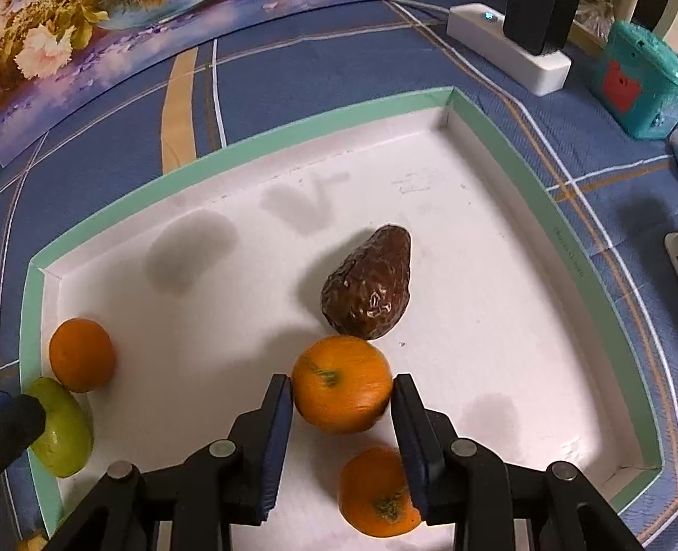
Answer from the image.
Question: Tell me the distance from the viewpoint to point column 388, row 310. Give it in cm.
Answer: 13

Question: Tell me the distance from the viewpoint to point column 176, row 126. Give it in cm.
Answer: 22

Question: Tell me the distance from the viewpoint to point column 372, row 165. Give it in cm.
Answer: 19

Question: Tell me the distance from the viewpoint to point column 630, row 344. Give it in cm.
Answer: 11

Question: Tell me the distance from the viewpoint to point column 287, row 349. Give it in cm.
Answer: 15

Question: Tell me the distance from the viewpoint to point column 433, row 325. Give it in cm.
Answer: 15

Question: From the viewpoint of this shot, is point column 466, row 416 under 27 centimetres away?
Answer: yes

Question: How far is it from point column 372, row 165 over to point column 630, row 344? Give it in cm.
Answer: 16

